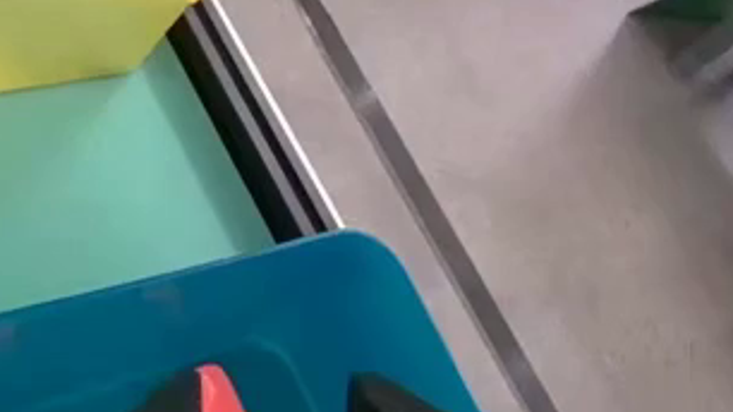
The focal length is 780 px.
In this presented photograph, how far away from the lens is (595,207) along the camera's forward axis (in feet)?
6.863

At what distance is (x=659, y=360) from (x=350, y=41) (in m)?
1.023

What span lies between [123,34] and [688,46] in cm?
280.0

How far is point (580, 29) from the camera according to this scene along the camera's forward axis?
2.553 m

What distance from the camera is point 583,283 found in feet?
6.219

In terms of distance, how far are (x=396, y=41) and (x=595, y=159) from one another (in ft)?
2.067

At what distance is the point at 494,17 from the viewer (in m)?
2.314

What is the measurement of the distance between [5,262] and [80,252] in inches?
1.09

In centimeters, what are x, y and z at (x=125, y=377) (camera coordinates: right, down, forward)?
(-8.0, 5.7, 24.8)

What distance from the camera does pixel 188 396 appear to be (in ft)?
0.304

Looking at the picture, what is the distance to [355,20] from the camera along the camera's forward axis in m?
1.954

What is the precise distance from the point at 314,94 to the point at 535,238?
61.1 cm

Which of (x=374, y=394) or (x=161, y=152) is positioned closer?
(x=374, y=394)

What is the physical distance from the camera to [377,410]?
9.2cm

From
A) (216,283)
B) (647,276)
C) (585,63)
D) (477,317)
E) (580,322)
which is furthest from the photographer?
(585,63)

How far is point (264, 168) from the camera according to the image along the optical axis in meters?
0.321

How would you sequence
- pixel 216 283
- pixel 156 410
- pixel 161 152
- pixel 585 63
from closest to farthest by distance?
pixel 156 410, pixel 216 283, pixel 161 152, pixel 585 63

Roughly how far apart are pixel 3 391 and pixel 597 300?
1.807 m

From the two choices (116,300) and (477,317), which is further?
(477,317)

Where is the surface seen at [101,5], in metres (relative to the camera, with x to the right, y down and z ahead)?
(-0.093, -0.070, 0.268)

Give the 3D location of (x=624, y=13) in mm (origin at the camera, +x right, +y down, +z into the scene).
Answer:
(807, -612, 2769)

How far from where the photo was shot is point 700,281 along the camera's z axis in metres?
2.176

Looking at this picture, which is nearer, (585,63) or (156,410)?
(156,410)
